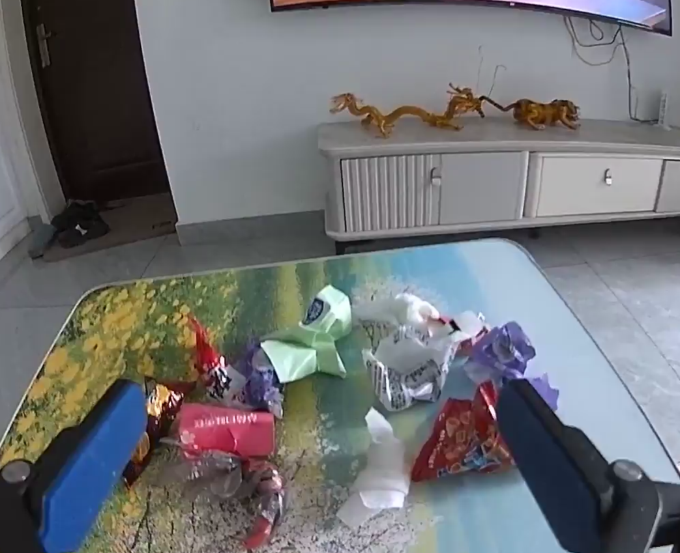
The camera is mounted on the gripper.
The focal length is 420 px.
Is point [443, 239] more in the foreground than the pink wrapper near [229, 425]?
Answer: No
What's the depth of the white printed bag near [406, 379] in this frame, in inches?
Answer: It's 12.4 inches away.
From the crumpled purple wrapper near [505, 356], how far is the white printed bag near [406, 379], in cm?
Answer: 8.1 centimeters or so.
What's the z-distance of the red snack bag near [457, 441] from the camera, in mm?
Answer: It's about 276 millimeters away.
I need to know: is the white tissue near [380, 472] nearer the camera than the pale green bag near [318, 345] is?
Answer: Yes
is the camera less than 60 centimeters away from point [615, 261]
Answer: No
